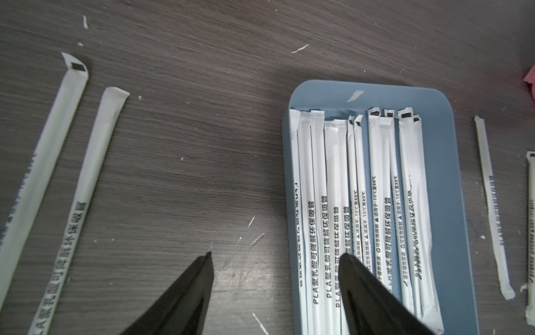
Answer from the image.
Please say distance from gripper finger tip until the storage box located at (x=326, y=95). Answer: Measured from the fingertips, the storage box located at (x=326, y=95) is 14.8 cm away.
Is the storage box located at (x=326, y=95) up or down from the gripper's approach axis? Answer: To aim directly at the storage box located at (x=326, y=95), the end effector must shift, in its own frame, up.
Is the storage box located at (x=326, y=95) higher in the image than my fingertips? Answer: Yes.
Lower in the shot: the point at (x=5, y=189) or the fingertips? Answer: The fingertips are lower in the shot.
